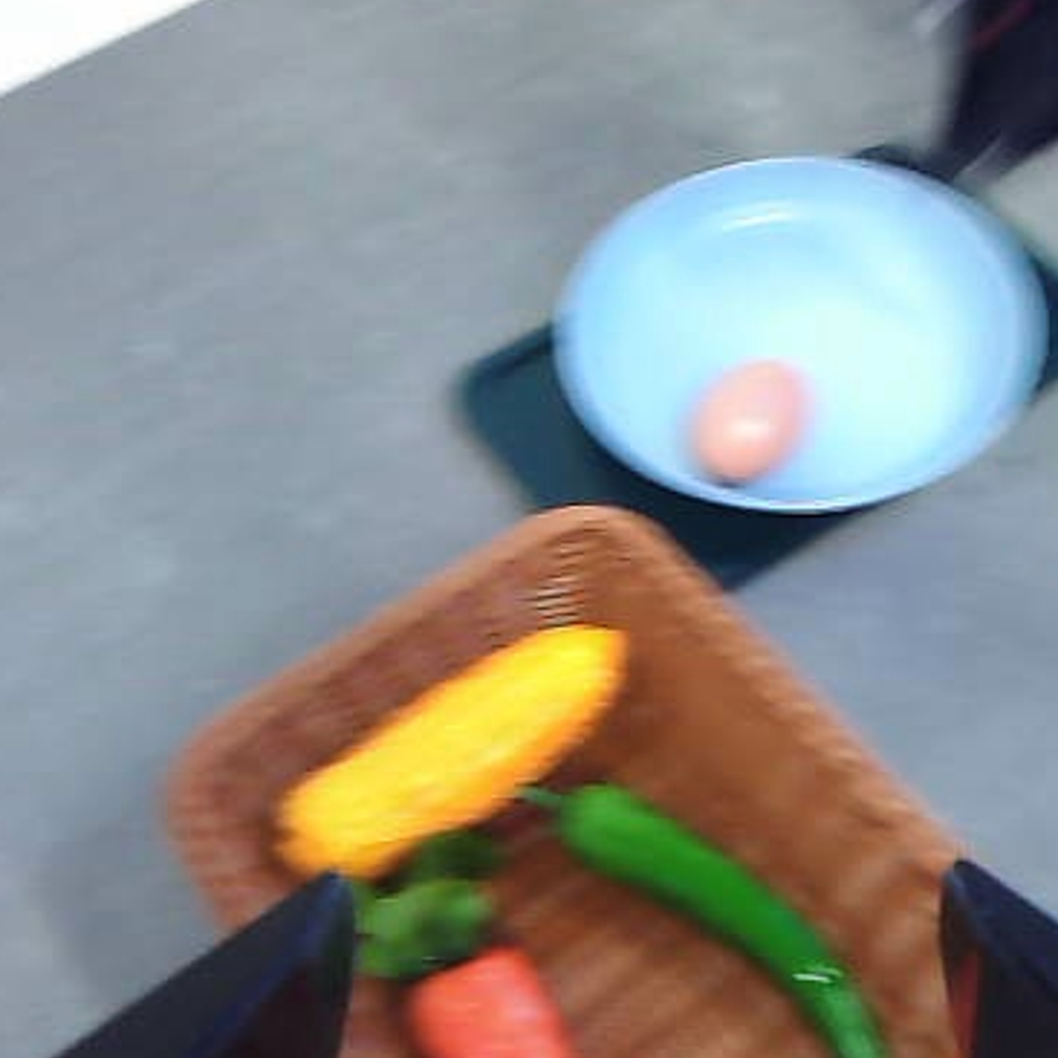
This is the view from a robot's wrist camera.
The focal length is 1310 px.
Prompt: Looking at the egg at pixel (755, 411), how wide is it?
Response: 0.057m

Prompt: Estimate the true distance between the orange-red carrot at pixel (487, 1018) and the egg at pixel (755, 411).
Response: 0.271m

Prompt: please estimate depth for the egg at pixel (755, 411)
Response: 0.555m

